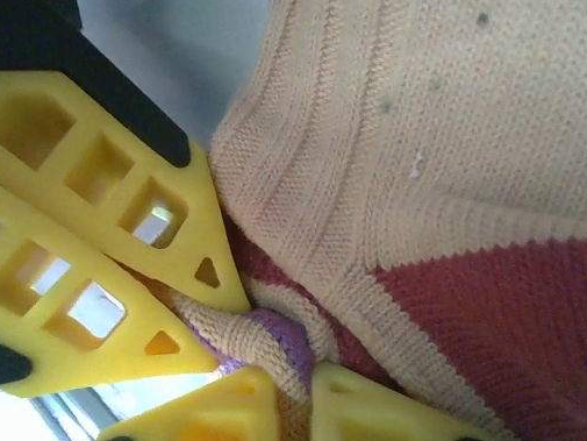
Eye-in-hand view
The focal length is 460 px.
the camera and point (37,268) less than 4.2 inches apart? yes
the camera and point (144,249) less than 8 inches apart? yes
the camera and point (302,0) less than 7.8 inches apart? yes
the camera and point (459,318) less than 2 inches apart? no
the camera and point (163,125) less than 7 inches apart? yes
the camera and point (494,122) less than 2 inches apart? no
